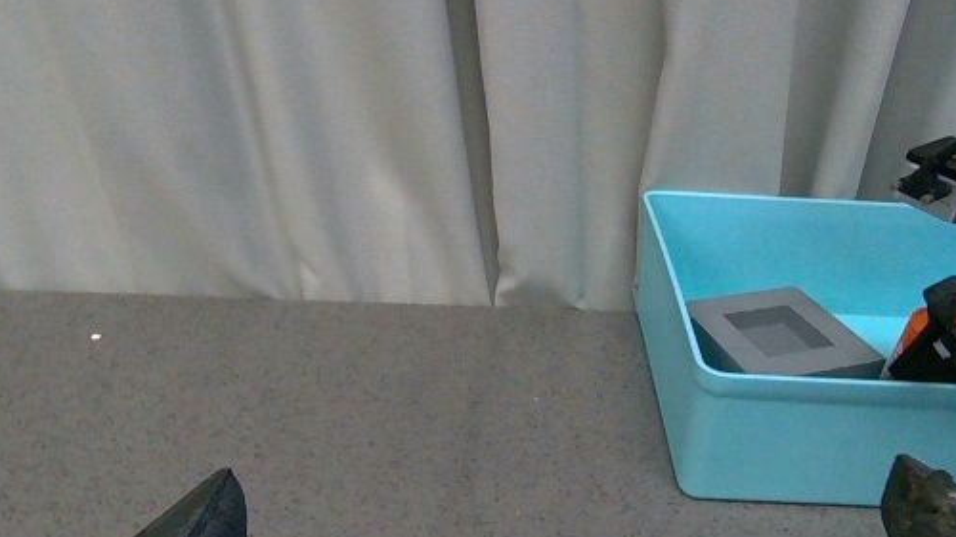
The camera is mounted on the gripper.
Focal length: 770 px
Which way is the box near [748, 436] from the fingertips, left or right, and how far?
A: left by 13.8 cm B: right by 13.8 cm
B
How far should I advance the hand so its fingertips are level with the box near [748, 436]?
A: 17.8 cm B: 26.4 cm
B
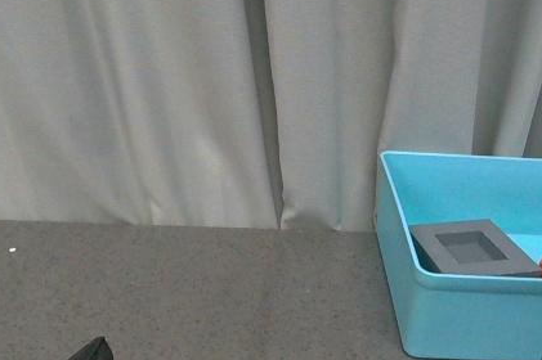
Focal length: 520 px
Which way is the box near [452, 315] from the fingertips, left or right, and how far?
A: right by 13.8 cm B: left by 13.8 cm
A
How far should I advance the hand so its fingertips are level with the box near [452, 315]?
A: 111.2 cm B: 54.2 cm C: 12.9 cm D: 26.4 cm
D
